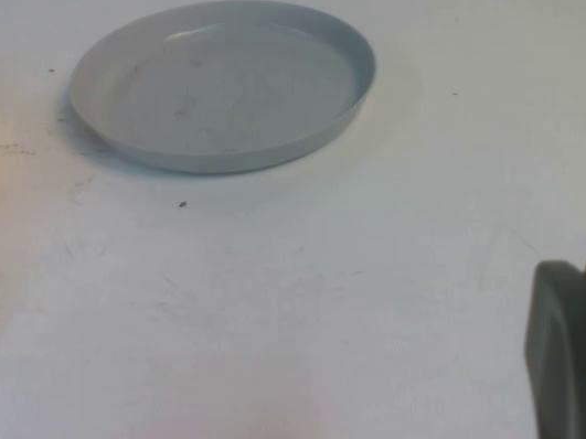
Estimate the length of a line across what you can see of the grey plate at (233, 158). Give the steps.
True span ≈ 18.3 cm
Edge pixels: (71, 106), (375, 68)
Apparent span = √((375 - 71)² + (106 - 68)²) = 306 px
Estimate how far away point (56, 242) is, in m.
0.32
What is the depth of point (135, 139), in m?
0.38
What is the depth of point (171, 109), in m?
0.40
